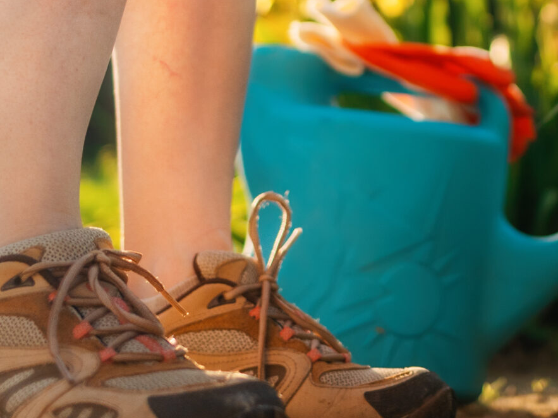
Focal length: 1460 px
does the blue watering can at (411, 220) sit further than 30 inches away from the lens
Yes
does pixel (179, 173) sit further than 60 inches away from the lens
No
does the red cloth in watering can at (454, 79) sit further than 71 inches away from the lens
No
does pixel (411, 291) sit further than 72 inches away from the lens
No
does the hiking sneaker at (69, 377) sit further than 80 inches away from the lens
No
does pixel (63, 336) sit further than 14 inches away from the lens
Yes
